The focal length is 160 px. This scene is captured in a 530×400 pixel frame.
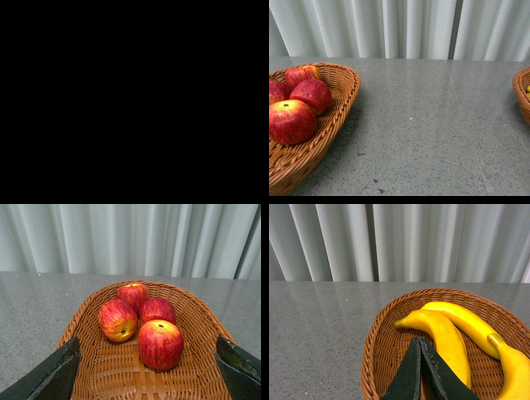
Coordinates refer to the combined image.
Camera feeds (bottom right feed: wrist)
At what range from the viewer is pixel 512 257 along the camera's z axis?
558mm

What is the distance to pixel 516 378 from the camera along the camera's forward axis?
0.650 ft

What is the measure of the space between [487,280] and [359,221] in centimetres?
49.1

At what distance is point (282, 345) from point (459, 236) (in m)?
0.562

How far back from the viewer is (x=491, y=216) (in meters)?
0.484

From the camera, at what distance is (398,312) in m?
0.337

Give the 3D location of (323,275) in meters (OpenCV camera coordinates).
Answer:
(-0.289, -0.106, 0.615)

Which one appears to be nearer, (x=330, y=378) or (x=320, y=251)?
(x=330, y=378)

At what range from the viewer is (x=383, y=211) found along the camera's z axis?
1.571ft

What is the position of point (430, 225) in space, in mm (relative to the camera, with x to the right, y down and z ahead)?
(97, -251, 515)

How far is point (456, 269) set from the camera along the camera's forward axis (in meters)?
0.591

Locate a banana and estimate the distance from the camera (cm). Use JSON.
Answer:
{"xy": [446, 336], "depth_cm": 22.9}

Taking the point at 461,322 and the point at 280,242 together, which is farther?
the point at 280,242

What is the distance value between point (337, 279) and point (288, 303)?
194 mm

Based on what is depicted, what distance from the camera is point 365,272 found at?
1.927 feet

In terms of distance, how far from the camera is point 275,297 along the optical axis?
19.51 inches

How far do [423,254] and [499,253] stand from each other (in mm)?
265
